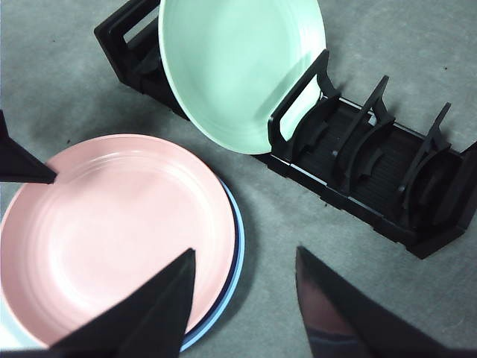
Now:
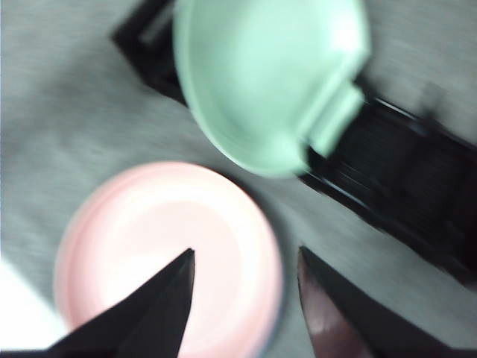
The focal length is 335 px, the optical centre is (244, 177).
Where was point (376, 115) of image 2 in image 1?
[338, 111]
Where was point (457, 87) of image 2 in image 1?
[408, 91]
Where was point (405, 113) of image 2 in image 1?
[362, 109]
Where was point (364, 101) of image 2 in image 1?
[326, 96]
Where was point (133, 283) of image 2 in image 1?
[97, 266]
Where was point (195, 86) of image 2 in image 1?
[170, 60]
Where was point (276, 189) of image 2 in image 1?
[246, 176]
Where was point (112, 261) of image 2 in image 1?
[77, 244]
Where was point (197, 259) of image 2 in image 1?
[166, 241]
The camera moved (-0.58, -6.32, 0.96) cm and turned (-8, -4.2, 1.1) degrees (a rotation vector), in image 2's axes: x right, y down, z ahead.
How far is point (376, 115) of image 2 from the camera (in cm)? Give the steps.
Same point in image 1: (338, 111)
Lens distortion: small
Without the rotation = (338, 111) rotated by (8, 4.2, -1.1) degrees = (368, 56)
Shift in y = 56 - 115 = -59 px
Pixels from centre = 56 - 177 = -121 px
Depth = (focal length * move down - pixels from centre * move ahead) / shift = (335 * (-6.32) - (-121) * 0.96) / (-59) = (-2117.2 - (-116.16)) / (-59) = -2001.04 / (-59) = 33.9 cm
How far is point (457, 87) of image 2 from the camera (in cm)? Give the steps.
Same point in image 1: (408, 91)
Lens distortion: small
Without the rotation = (408, 91) rotated by (8, 4.2, -1.1) degrees = (447, 30)
Shift in y = 30 - 87 = -57 px
Pixels from centre = 30 - 177 = -147 px
Depth = (focal length * move down - pixels from centre * move ahead) / shift = (335 * (-6.32) - (-147) * 0.96) / (-57) = (-2117.2 - (-141.12)) / (-57) = -1976.08 / (-57) = 34.7 cm
